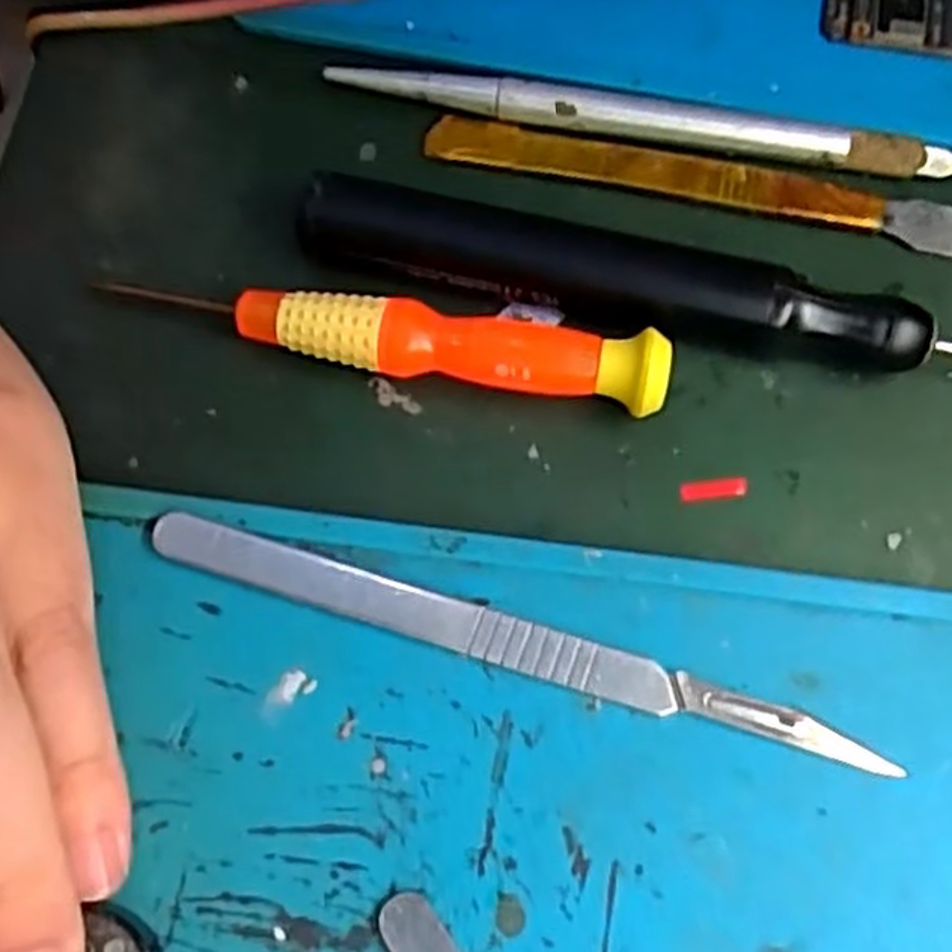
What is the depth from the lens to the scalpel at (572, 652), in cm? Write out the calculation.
Opposite edges: (149, 528), (896, 766)
True size across the view ≈ 13.9 cm
Size in the image = √((896 - 149)² + (766 - 528)²) = 784 px
Focal length ≈ 1000 px
Depth = focal length · true size / size in the image = 1000 · 13.9 / 784 = 17.7 cm
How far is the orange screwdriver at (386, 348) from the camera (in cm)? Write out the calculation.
Opposite edges: (99, 287), (672, 363)
True size across the view ≈ 11.3 cm
Size in the image = √((672 - 99)² + (363 - 287)²) = 578 px
Depth = focal length · true size / size in the image = 1000 · 11.3 / 578 = 19.6 cm
